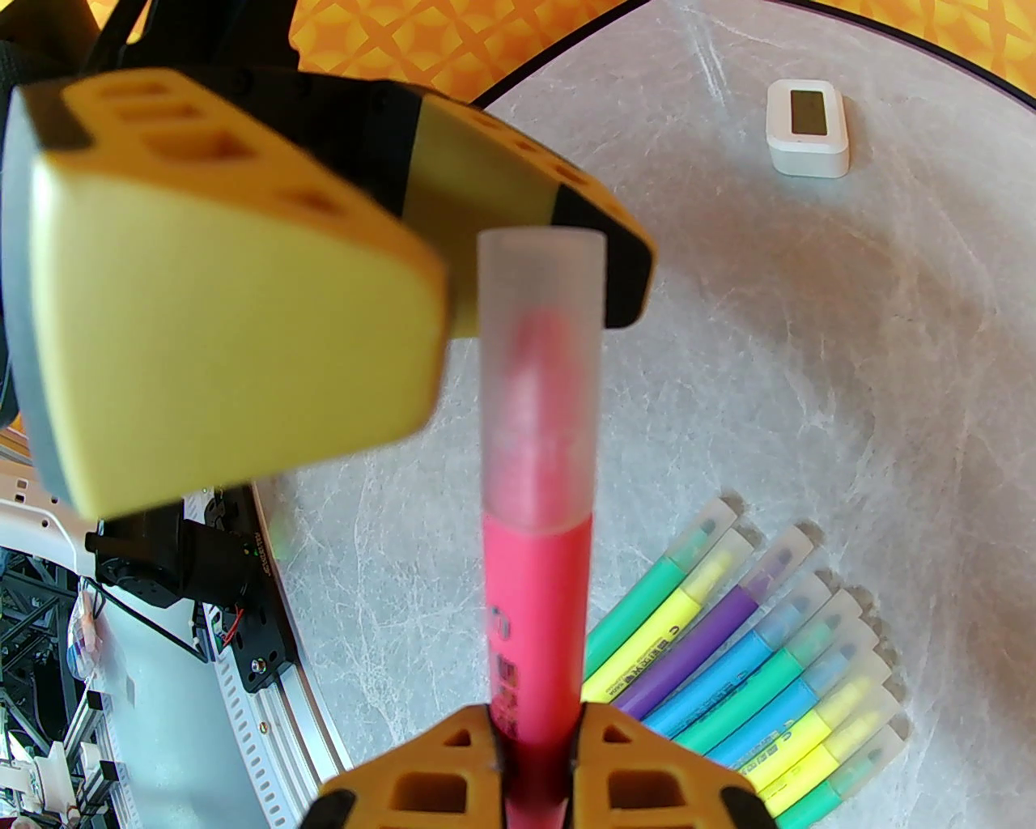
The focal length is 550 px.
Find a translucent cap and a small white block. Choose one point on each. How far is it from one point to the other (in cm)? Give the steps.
Translucent cap: pixel (541, 278), depth ~ 5.6 cm
Small white block: pixel (807, 133), depth ~ 26.0 cm
Difference in the image plane ~ 25.0 cm
Depth difference = 26.0 - 5.6 = 20.4 cm
Straight-line distance = sqrt(difference in the image plane**2 + depth difference**2) = sqrt(25.0**2 + 20.4**2) = 32.3 cm
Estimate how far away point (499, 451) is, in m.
0.062
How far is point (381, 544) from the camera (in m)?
0.335
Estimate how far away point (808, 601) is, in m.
0.200
